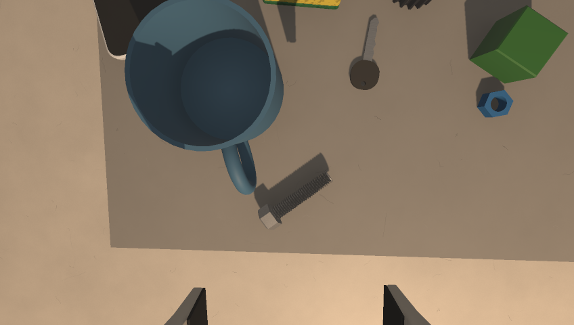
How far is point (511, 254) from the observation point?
263mm

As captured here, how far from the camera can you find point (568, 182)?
0.253 meters

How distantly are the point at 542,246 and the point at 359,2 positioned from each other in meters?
0.257

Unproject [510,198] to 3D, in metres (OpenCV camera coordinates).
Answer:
(0.188, 0.030, 0.257)

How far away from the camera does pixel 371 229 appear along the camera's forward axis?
26.5 cm

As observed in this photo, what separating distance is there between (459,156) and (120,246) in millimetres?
308

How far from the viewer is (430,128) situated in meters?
0.252

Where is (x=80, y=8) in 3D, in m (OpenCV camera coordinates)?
(-0.172, -0.128, 0.253)

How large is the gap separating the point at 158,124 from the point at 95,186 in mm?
131

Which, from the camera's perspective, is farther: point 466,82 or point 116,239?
point 116,239

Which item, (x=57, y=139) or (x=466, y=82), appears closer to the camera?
(x=466, y=82)

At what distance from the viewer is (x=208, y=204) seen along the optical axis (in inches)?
10.58

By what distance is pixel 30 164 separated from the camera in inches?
10.70

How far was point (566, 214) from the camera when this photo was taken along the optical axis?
0.256m

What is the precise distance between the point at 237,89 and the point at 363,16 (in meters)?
0.117

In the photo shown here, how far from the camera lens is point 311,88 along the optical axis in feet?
0.829

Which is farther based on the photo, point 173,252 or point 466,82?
point 173,252
